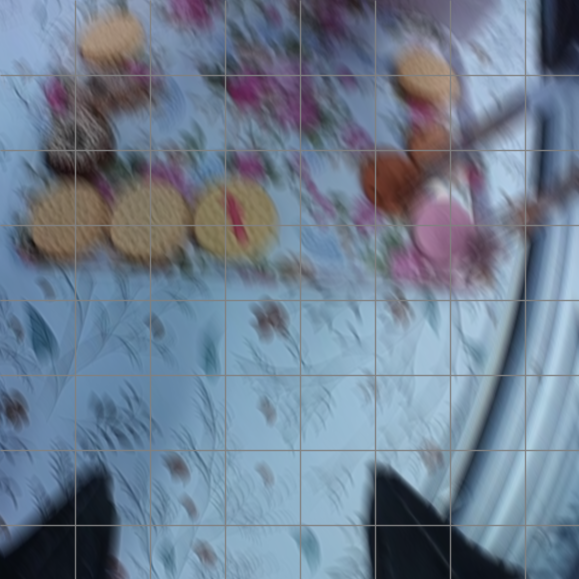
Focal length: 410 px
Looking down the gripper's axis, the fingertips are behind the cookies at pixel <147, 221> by 15.3 centimeters.
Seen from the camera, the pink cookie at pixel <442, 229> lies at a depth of 23.5 centimeters.
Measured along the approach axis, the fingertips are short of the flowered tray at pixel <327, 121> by 20.5 centimeters.
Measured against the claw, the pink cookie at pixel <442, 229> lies right.
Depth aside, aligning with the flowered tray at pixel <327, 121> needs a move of 5.5 centimeters right and 7.6 centimeters up.
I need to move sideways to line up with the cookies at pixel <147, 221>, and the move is 5.2 centimeters left.
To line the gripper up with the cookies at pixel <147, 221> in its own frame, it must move 2.3 centimeters up.
